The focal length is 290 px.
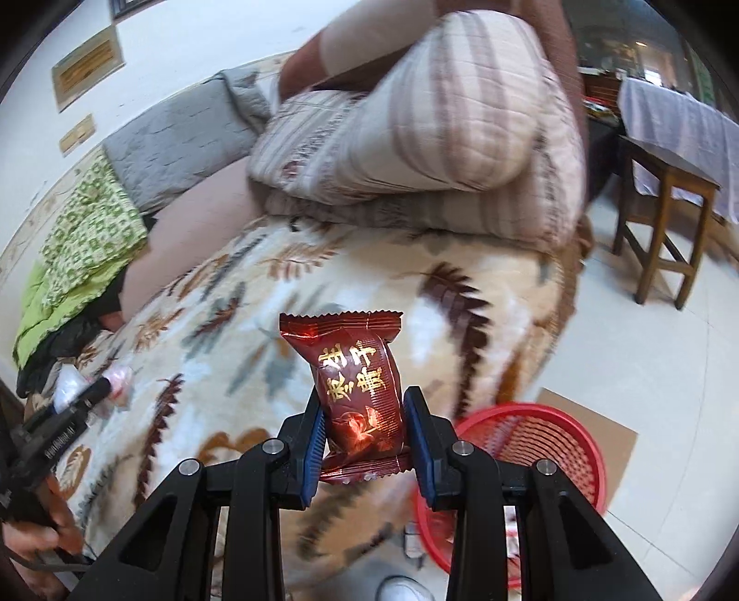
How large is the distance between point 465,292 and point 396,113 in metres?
0.193

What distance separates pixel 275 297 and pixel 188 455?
24.7cm

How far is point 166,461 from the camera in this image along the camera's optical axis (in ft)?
0.741

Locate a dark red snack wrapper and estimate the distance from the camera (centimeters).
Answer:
(358, 393), 9.9 centimeters

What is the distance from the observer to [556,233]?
0.271 metres

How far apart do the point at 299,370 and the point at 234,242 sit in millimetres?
577

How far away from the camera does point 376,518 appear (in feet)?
0.903

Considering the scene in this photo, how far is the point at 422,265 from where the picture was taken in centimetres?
33.1

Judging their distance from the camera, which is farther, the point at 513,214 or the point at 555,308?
the point at 555,308

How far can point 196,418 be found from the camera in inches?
10.39

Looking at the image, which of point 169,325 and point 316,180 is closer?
point 316,180

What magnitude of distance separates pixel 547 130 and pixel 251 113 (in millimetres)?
875

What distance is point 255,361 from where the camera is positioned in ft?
1.004

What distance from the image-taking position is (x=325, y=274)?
0.394m

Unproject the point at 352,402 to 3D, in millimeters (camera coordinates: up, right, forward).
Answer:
(-29, -4, 98)

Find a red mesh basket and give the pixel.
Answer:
[545, 444]

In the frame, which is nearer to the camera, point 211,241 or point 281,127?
point 281,127

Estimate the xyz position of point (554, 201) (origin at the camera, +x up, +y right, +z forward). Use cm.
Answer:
(13.6, 22.0, 25.3)

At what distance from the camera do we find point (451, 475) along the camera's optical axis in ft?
0.221
